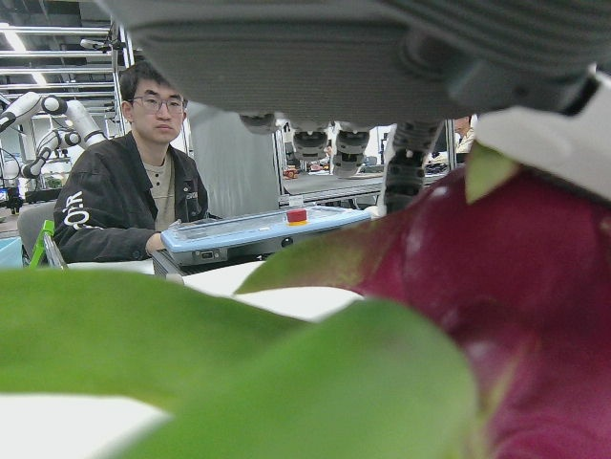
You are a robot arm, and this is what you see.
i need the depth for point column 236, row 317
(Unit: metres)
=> About 0.097m
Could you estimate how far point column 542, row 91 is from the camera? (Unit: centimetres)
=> About 7.2cm
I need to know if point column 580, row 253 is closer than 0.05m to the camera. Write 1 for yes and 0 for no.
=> 0
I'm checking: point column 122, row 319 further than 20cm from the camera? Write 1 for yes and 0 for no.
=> 0
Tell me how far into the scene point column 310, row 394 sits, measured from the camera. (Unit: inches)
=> About 3.1in
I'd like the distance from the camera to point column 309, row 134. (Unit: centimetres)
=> About 18.6cm
